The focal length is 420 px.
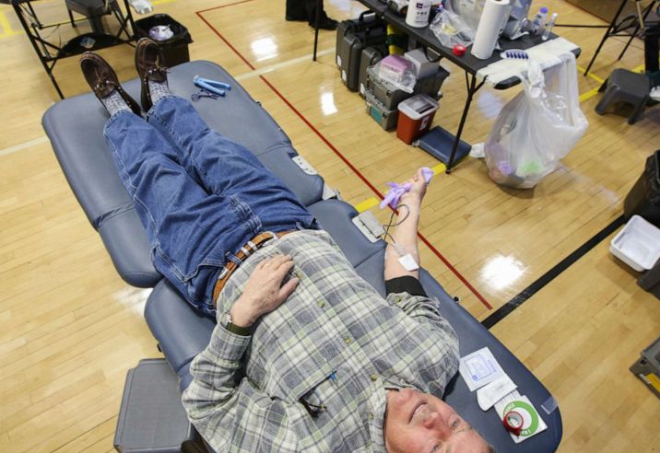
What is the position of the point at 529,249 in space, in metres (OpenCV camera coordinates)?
(1.20, 0.14, 2.42)

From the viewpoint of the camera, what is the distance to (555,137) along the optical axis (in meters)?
2.32

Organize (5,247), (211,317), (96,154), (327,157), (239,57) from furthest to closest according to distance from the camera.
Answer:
(239,57) → (327,157) → (5,247) → (96,154) → (211,317)

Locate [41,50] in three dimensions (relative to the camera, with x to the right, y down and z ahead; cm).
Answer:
(-221, -135, 341)

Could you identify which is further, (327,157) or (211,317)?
(327,157)

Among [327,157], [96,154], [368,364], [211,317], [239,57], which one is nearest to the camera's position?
[368,364]

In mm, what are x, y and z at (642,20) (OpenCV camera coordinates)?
(2607, -1712, 3391)

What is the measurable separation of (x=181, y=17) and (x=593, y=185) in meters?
3.72

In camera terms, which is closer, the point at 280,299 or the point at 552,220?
the point at 280,299

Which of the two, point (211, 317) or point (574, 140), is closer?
point (211, 317)

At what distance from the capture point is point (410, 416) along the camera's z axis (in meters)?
1.19

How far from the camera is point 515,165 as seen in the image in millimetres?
2532

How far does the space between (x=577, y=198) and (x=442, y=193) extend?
3.05 feet

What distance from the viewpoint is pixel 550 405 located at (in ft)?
4.52

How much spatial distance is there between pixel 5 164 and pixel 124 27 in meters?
1.44

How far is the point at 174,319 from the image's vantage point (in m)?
1.53

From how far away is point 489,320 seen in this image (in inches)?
83.3

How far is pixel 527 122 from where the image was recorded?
2.39m

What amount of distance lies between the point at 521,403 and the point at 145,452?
4.33ft

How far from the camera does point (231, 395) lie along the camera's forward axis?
1.29m

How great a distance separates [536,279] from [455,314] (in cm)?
97

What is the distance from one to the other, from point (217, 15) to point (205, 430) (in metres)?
3.82

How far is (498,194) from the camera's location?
268cm
